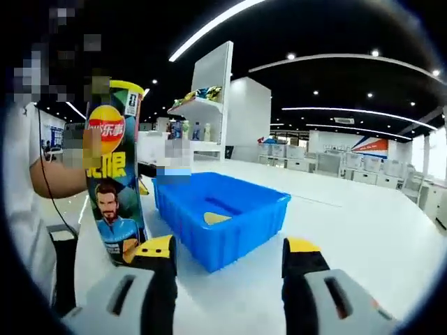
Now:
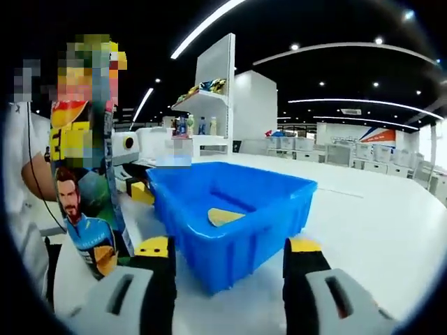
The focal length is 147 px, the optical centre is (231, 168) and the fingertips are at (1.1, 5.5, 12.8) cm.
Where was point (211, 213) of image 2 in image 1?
[206, 216]
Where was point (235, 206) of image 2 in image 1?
[225, 210]
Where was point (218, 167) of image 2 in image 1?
[211, 176]
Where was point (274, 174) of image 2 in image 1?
[257, 186]
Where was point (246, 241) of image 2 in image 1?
[234, 236]
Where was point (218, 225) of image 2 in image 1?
[211, 224]
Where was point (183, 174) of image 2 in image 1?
[184, 183]
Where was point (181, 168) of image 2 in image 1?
[183, 177]
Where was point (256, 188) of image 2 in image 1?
[245, 197]
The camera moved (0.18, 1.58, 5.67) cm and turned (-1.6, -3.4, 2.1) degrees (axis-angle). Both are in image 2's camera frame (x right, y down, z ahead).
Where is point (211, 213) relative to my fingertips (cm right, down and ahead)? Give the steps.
Same point in image 1: (206, 216)
Lens distortion: small
With the camera's turn undone = (206, 216) rotated by (1.6, 3.4, -2.1) degrees = (217, 212)
Shift in x = 217 - 211 = 6 px, too small to triangulate
Depth by eye ~ 20.8 cm
Right of the camera ~ -2.8 cm
Down from the camera ~ 6.7 cm
From the fingertips = (right, down, depth) - fingertips = (-2.8, 6.7, 20.8) - (1.1, 5.5, 12.8) = (-3.9, 1.2, 8.0) cm
If I closed now, would that point be between the fingertips? no
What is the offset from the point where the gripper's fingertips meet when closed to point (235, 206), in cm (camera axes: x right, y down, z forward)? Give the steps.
Same point in image 1: (225, 210)
Lens distortion: small
With the camera's turn undone = (225, 210) rotated by (1.6, 3.4, -2.1) degrees = (235, 206)
Shift in x = 235 - 235 = 0 px, too small to triangulate
Depth by eye ~ 26.5 cm
Right of the camera ~ 0.8 cm
Down from the camera ~ 7.0 cm
From the fingertips = (right, down, depth) - fingertips = (0.8, 7.0, 26.5) - (1.1, 5.5, 12.8) = (-0.3, 1.5, 13.7) cm
If I closed now, would that point be between the fingertips? no
